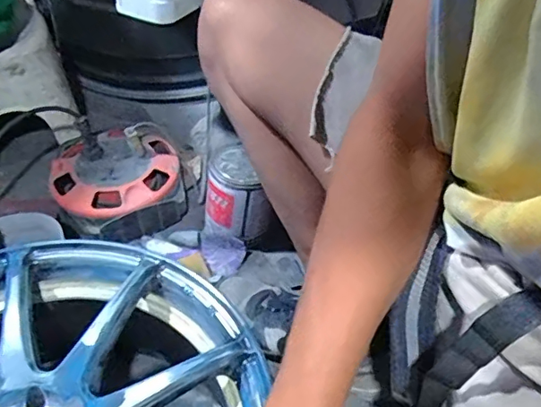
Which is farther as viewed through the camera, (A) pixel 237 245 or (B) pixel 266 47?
(A) pixel 237 245

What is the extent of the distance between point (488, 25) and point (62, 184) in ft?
2.303

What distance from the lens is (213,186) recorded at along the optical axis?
0.763 meters

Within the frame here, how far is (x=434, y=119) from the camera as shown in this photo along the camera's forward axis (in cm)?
33.5

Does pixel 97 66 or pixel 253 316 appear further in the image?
pixel 97 66

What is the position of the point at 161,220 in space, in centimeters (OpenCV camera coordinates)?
(-17.1, 2.7, 81.0)

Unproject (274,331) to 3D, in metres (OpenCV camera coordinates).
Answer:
(0.005, 0.160, 0.649)

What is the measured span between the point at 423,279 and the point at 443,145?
10.2 centimetres

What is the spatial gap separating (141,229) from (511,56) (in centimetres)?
63.9

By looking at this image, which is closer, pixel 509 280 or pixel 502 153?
pixel 502 153

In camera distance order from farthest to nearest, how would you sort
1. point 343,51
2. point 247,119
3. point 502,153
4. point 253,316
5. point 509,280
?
point 253,316 > point 247,119 > point 343,51 > point 509,280 > point 502,153

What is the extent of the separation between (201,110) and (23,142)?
1.136ft

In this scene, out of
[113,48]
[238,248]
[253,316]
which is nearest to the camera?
[253,316]

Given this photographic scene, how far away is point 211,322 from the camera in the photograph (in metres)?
0.504

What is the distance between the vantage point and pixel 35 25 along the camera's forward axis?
2.679ft

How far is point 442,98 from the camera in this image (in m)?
0.317

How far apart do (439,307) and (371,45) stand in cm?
26.0

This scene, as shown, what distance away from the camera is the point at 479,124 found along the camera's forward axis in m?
0.298

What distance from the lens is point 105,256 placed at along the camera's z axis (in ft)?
1.841

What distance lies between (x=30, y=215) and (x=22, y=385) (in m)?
0.326

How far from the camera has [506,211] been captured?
276mm

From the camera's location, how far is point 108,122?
1.037 metres

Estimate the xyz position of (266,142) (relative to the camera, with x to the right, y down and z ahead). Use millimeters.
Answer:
(-4, -65, 548)
